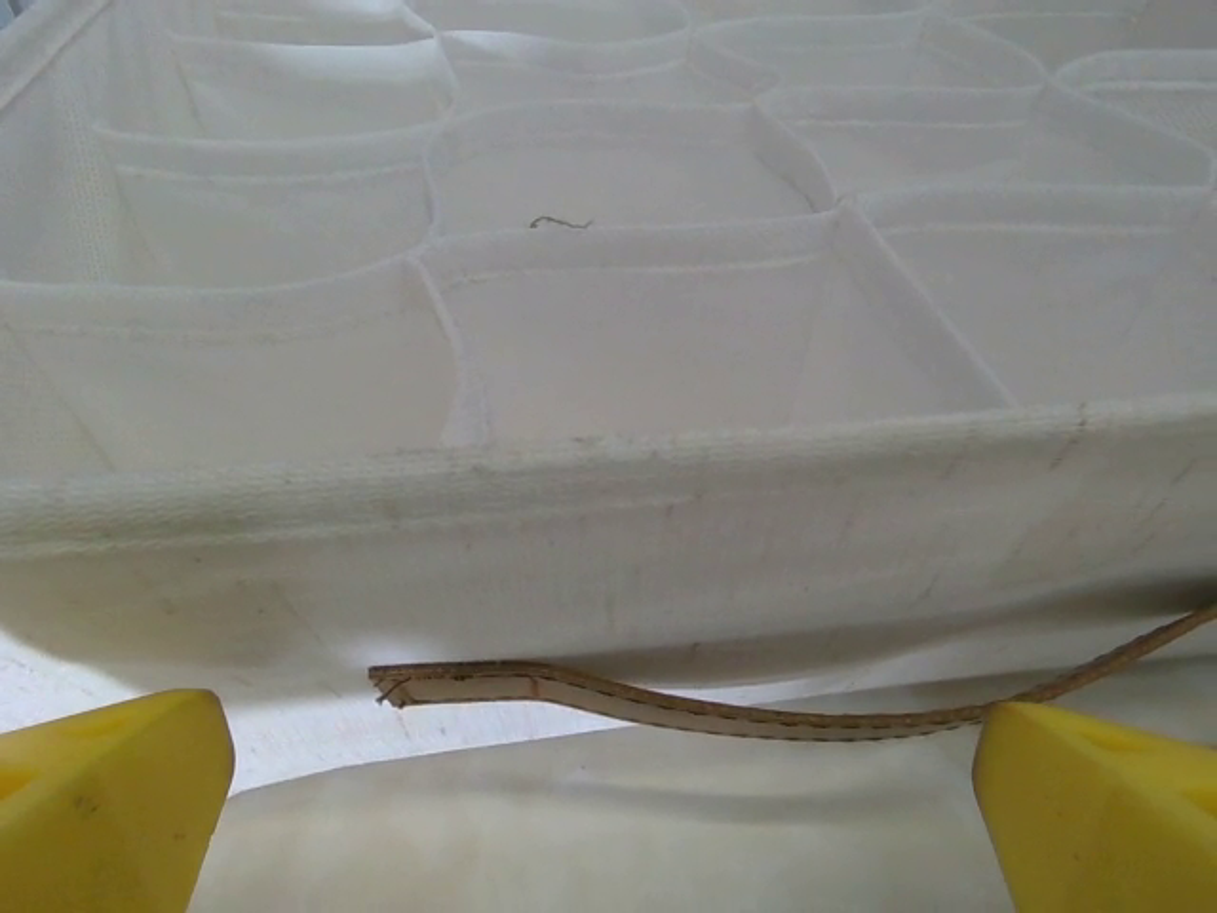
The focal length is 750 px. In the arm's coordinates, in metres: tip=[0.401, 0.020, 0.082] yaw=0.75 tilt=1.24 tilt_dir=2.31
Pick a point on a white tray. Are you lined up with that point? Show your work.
White tray: at (609, 516)
Going straight down, the gripper lands at: (594, 898)
Gap right in the image ~ 0.000 m
Gap up in the image ~ 0.008 m
Image right, in the arm's axes = (cos(yaw), sin(yaw)) = (cos(0.75), sin(0.75)) = (0.732, 0.682)
Image up, in the arm's axes = (-sin(yaw), cos(yaw)) = (-0.682, 0.732)
Move = gap right * image right + gap up * image up = 0.000 * (0.732, 0.682) + 0.008 * (-0.682, 0.732) = (-0.005, 0.006) m
New position = tip + move = (0.401, 0.020) + (-0.005, 0.006) = (0.396, 0.026) m
Distance to move = sqrt((-0.005)**2 + 0.006**2) = 0.008 m
Lined up (within 0.02 m)? 0.008 < 0.02, so yes
